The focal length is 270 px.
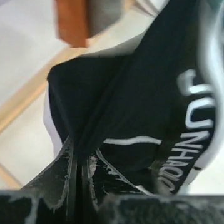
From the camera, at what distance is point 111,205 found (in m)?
0.035

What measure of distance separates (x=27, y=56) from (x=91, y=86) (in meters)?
0.458

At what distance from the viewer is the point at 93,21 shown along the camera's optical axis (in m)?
0.268

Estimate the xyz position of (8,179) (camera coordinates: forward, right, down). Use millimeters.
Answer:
(418, -164, 108)

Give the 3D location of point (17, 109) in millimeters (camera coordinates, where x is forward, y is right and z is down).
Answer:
(482, -174, -4)

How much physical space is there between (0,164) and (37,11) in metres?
0.370

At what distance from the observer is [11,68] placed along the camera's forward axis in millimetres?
534

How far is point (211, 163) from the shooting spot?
1.507ft

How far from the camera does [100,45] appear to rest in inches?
22.29

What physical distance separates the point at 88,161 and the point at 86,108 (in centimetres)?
3.6

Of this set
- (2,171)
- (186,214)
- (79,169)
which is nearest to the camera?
(186,214)

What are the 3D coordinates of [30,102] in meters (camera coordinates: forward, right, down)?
(0.496, -0.153, -0.018)

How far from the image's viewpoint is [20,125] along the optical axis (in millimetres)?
473

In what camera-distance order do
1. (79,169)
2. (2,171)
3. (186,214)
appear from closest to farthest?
(186,214) < (79,169) < (2,171)

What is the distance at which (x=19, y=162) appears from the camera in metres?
0.442

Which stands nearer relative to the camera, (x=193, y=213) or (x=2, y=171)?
(x=193, y=213)

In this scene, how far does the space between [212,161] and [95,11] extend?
1.059 feet

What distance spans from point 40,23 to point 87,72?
51.3 centimetres

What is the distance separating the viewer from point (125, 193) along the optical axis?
0.076m

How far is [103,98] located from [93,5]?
0.511 feet

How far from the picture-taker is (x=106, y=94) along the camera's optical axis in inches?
5.20
